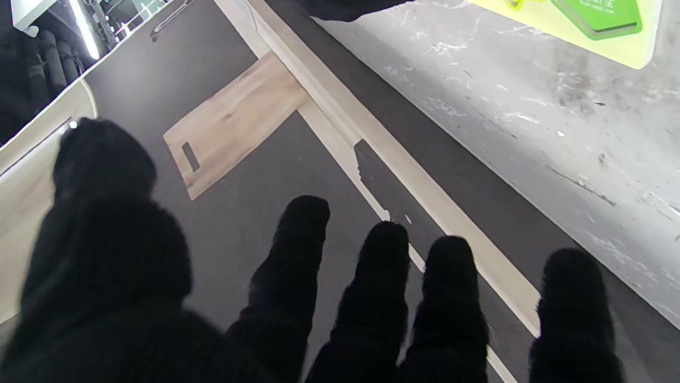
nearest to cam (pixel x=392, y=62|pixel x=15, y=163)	Pixel x=392, y=62.
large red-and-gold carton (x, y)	No large red-and-gold carton in view.
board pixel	x=634, y=51
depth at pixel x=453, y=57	15.6 inches.
